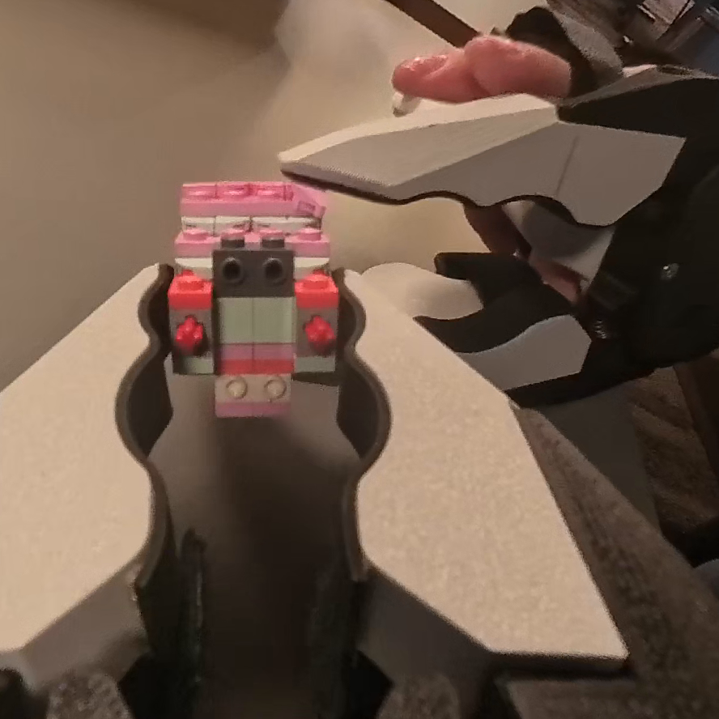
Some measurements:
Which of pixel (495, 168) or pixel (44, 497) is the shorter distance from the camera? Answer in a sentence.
Pixel (44, 497) is closest.
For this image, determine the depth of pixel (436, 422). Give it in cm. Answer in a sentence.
Pixel (436, 422) sits about 9.5 cm away.
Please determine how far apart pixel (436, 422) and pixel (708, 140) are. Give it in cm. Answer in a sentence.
They're about 13.3 cm apart.
